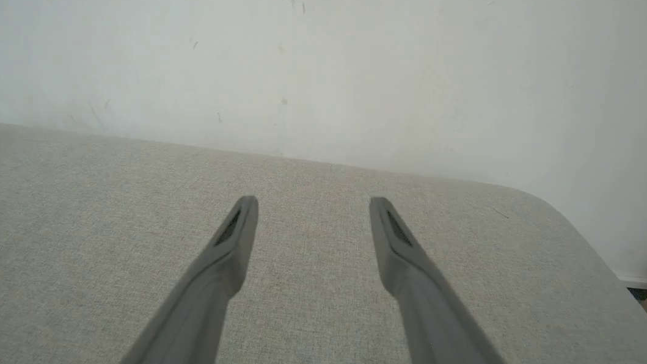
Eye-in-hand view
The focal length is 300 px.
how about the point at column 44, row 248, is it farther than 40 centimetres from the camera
no

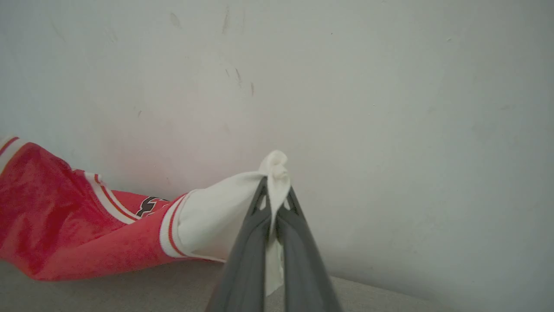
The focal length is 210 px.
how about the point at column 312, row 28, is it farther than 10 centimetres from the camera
yes

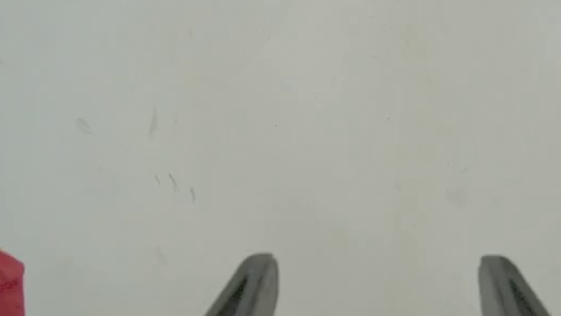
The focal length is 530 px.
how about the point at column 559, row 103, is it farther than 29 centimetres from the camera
yes

